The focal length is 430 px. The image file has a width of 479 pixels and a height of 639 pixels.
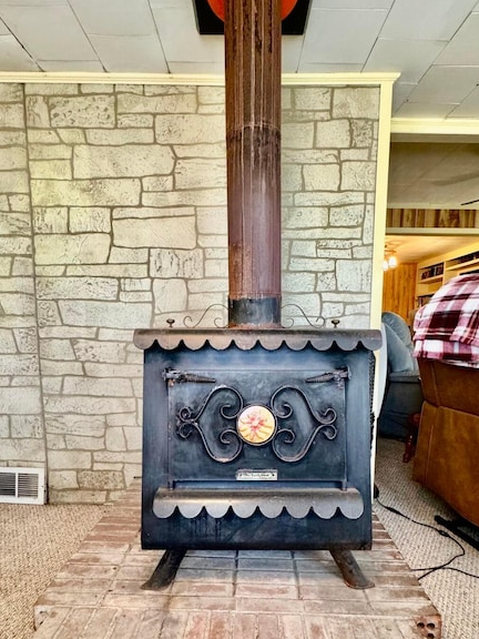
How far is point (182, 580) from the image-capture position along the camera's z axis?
1.25 m

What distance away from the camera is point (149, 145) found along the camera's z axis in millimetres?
2270

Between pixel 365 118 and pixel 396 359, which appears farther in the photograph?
pixel 396 359

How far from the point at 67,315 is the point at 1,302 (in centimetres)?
35

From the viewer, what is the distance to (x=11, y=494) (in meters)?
2.23

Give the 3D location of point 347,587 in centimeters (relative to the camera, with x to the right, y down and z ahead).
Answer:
(33, 82, 121)

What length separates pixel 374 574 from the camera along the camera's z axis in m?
1.27

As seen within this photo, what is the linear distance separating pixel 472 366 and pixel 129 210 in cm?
178

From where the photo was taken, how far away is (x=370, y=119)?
2257mm

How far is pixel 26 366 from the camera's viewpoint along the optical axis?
2.26 metres

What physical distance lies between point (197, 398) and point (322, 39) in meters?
1.68

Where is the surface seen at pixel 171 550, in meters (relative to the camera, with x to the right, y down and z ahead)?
(-0.21, 0.72, 1.25)

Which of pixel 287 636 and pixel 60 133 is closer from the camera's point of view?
pixel 287 636

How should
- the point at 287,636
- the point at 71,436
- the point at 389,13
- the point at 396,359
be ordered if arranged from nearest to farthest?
the point at 287,636 < the point at 389,13 < the point at 71,436 < the point at 396,359

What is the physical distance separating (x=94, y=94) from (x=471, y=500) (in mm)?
2625

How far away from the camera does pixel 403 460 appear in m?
2.94

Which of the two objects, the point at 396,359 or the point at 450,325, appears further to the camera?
the point at 396,359

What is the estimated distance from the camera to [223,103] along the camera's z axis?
2277 millimetres

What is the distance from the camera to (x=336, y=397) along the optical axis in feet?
4.02

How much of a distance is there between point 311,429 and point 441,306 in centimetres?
118

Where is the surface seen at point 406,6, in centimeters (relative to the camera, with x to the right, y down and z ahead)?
(64, -118, 181)

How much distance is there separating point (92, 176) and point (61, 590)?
1877mm

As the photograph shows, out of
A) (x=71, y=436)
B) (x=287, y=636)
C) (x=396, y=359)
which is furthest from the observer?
(x=396, y=359)
